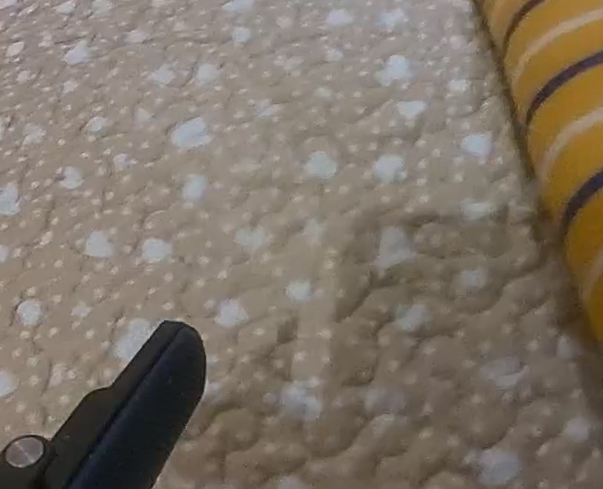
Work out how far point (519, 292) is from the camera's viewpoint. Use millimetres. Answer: Approximately 179 mm
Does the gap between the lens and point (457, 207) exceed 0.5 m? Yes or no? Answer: No
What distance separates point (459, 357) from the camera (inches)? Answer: Approximately 7 in
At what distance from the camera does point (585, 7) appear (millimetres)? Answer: Approximately 168 mm
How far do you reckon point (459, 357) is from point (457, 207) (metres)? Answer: Approximately 0.06 m
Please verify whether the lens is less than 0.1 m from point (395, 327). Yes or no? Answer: No
